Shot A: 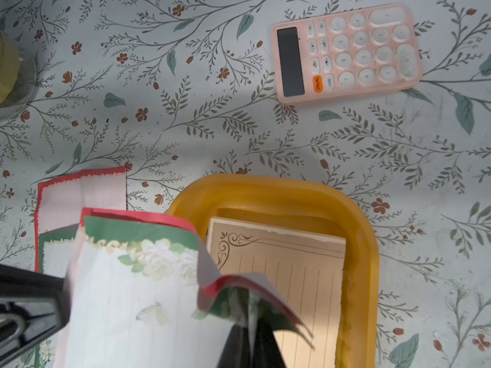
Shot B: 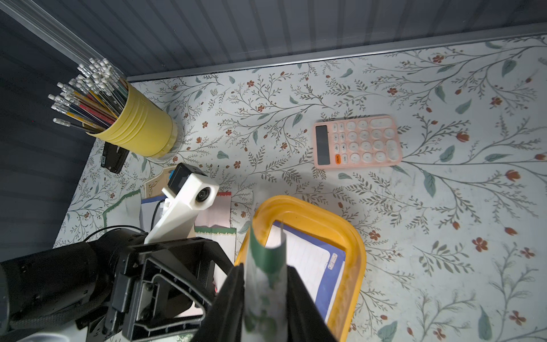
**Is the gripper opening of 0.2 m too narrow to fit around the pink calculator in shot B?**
No.

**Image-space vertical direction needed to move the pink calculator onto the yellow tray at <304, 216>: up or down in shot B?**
Down.

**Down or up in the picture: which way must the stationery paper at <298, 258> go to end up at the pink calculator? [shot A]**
Up.

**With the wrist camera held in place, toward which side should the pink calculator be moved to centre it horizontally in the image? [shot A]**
Left.

